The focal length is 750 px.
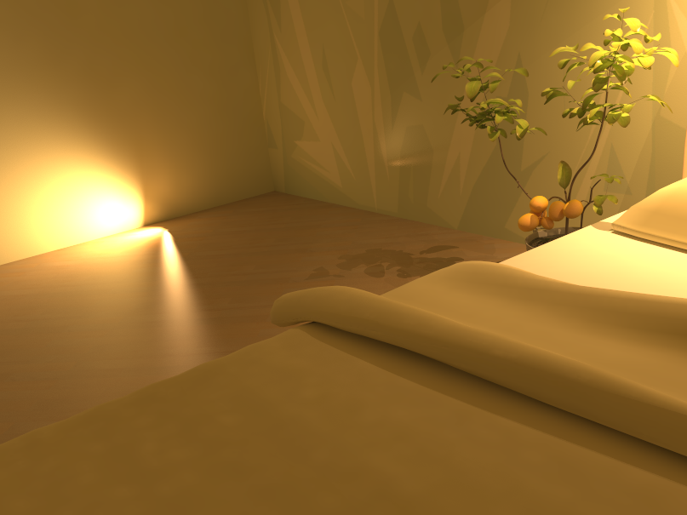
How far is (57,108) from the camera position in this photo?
3881mm

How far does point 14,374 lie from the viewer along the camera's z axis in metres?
2.54

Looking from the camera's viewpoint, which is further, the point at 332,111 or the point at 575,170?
the point at 332,111

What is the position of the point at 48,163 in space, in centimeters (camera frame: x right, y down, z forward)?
(-154, -49, 391)

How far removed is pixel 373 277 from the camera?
3034mm

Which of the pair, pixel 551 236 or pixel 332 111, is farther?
pixel 332 111

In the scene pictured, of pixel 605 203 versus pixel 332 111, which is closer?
pixel 605 203

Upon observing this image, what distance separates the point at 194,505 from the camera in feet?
3.33

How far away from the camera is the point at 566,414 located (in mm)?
1127

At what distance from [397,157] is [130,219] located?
1579 mm

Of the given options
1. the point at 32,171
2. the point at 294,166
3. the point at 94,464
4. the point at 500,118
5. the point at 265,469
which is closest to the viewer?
the point at 265,469

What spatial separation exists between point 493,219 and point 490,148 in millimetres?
315

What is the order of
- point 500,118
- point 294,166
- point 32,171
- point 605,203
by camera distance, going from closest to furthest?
point 500,118, point 605,203, point 32,171, point 294,166

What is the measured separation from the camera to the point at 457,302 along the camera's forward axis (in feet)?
5.19

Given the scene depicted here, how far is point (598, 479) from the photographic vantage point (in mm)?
970

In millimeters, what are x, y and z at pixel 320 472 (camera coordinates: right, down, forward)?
(-32, 297, 1059)

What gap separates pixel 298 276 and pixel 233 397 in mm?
1865

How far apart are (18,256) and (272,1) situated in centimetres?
195

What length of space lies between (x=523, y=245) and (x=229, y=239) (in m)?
1.47

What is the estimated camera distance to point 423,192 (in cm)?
363

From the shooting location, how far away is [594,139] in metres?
2.77

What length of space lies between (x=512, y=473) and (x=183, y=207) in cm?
365

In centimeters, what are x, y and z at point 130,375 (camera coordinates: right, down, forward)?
(-68, 38, 242)
